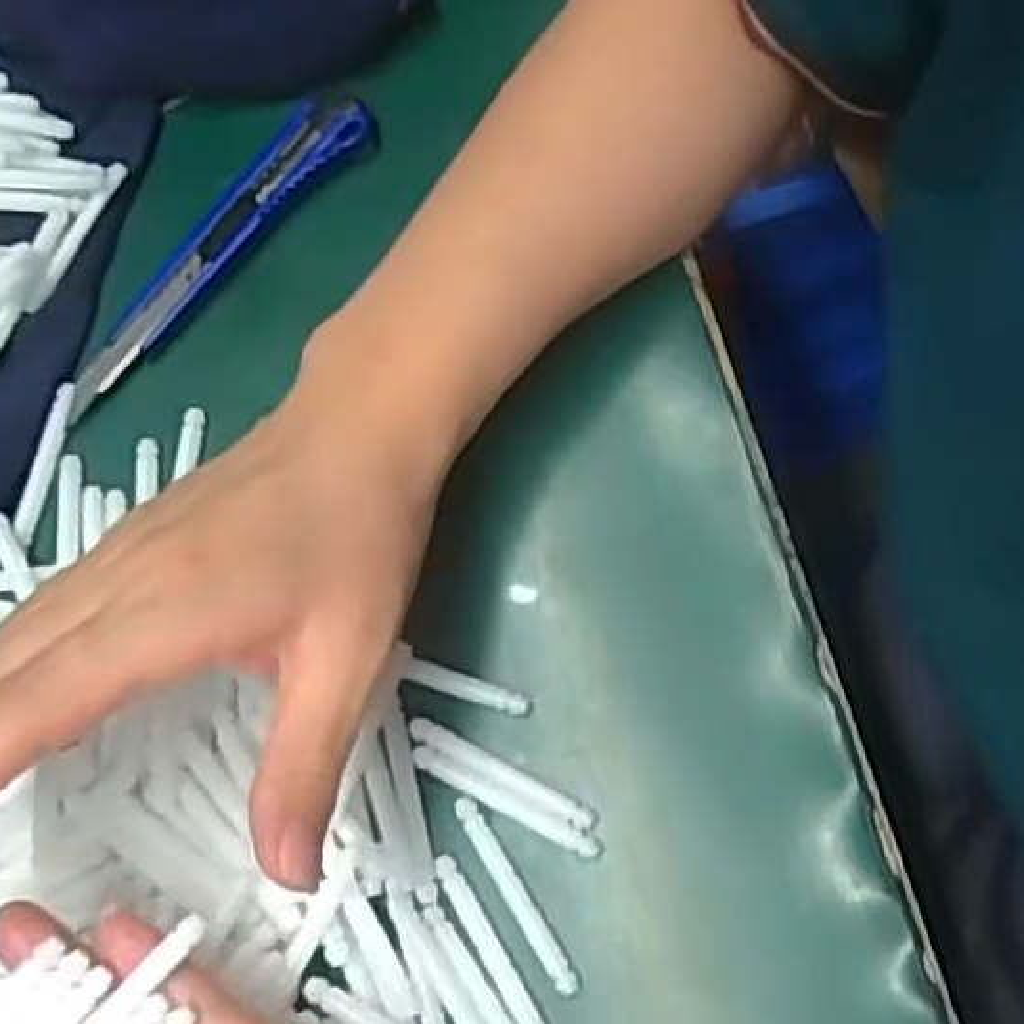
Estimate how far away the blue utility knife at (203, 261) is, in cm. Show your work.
Edges: (73, 391), (370, 111)
Physical span across the view ~ 13.6 cm
Apparent span = sqrt((370 - 73)**2 + (391 - 111)**2) = 408 px
Focal length ~ 1250 px
Distance from the camera = focal length * physical span / apparent span = 1250 * 13.6 / 408 = 41.7 cm
